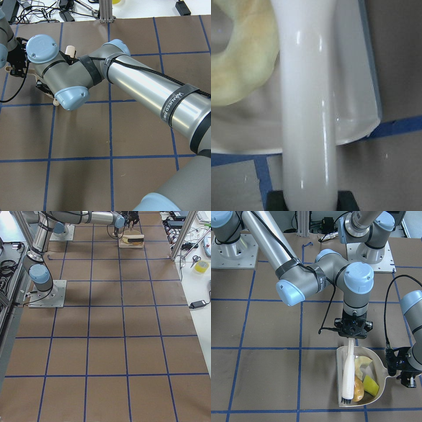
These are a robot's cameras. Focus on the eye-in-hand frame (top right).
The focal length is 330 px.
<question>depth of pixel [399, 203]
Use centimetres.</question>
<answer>The depth is 24.4 centimetres.</answer>
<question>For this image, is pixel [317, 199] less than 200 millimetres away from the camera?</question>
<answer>Yes</answer>
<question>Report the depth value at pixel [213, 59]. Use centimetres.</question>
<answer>Roughly 21.5 centimetres from the viewpoint.</answer>
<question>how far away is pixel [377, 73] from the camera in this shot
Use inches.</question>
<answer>Roughly 9.2 inches from the viewpoint.</answer>
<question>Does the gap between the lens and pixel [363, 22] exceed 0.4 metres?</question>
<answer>No</answer>
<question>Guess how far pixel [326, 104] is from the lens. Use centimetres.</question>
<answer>Roughly 14.0 centimetres from the viewpoint.</answer>
